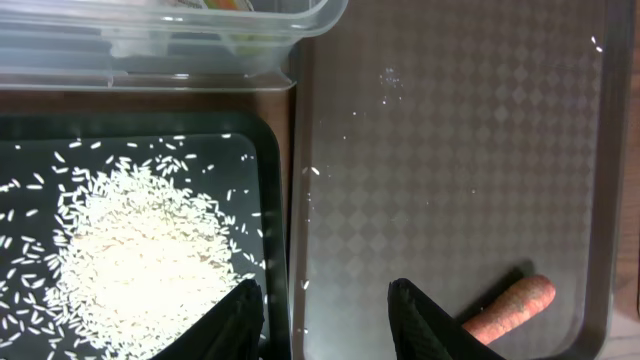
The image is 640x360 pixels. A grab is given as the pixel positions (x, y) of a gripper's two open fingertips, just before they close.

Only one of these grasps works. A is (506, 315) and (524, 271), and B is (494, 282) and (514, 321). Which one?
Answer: B

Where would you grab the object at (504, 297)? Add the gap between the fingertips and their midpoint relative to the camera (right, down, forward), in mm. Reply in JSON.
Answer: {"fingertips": [[471, 340], [536, 264]], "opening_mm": 88, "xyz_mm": [154, 102, 273]}

